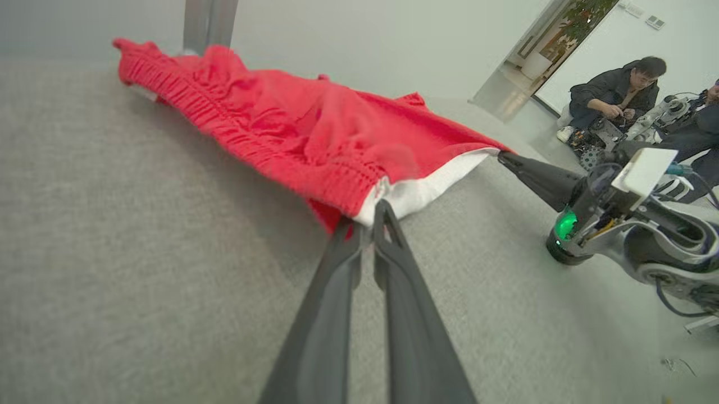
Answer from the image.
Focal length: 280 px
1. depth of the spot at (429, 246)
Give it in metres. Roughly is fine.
0.21 metres
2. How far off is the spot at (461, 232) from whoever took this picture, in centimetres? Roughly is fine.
25 centimetres
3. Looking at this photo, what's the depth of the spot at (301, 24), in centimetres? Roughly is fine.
51 centimetres
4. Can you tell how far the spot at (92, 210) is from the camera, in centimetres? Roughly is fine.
13 centimetres
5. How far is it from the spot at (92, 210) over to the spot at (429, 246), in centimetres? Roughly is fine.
21 centimetres
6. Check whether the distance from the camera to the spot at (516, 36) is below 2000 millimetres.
yes
